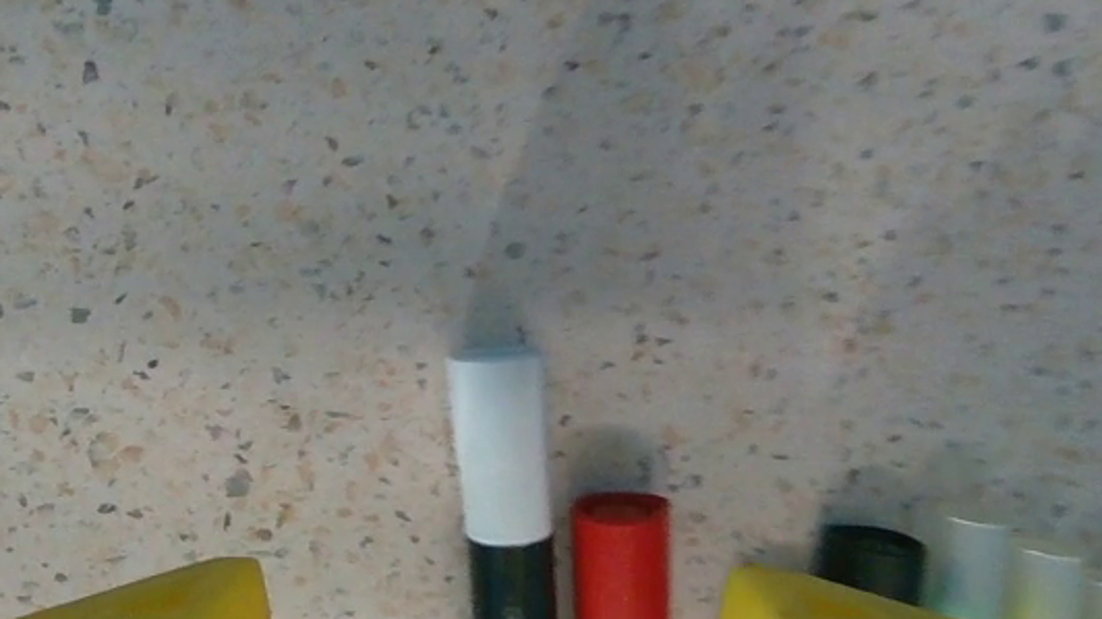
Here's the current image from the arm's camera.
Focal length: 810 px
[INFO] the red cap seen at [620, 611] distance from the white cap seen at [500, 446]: 0.034 meters
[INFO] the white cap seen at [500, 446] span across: 0.015 meters
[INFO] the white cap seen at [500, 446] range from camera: 0.133 meters
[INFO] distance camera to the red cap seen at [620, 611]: 0.134 meters
